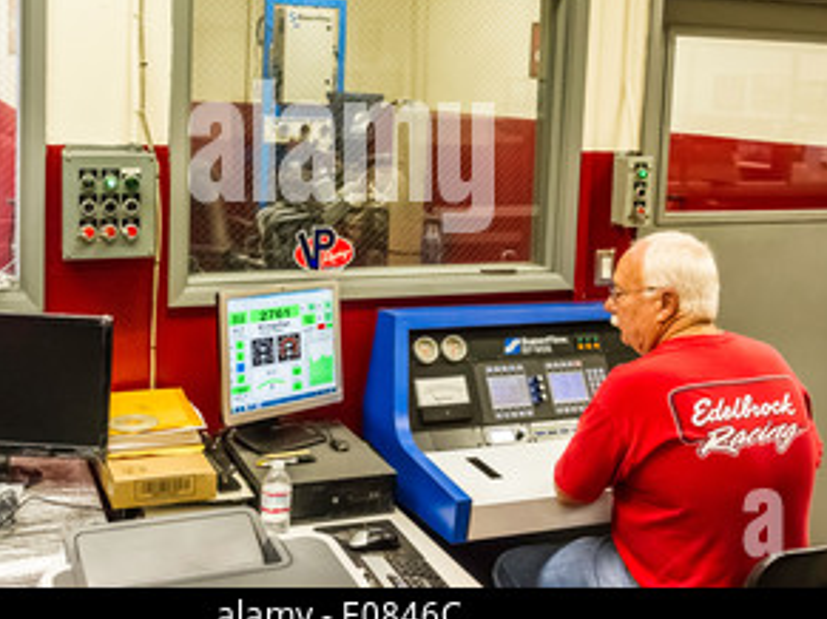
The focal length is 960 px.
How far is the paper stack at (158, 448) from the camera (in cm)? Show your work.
Edges: (157, 388), (157, 507)
True span ~ 28.6 cm
Span in the image = 507 - 388 = 119 px
Distance = focal length * true span / span in the image = 960 * 28.6 / 119 = 230.7 cm
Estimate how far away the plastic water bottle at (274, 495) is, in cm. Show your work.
Edges: (280, 459), (273, 530)
True span ~ 16.9 cm
Span in the image = sqrt((280 - 273)**2 + (530 - 459)**2) = 71 px
Distance = focal length * true span / span in the image = 960 * 16.9 / 71 = 228.5 cm
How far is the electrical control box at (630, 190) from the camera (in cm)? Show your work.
Edges: (633, 151), (630, 229)
True span ~ 25.3 cm
Span in the image = sqrt((633 - 630)**2 + (229 - 151)**2) = 78 px
Distance = focal length * true span / span in the image = 960 * 25.3 / 78 = 311.4 cm
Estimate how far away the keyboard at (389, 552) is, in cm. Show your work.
Edges: (315, 528), (445, 586)
True span ~ 31.1 cm
Span in the image = sqrt((445 - 315)**2 + (586 - 528)**2) = 142 px
Distance = focal length * true span / span in the image = 960 * 31.1 / 142 = 210.3 cm
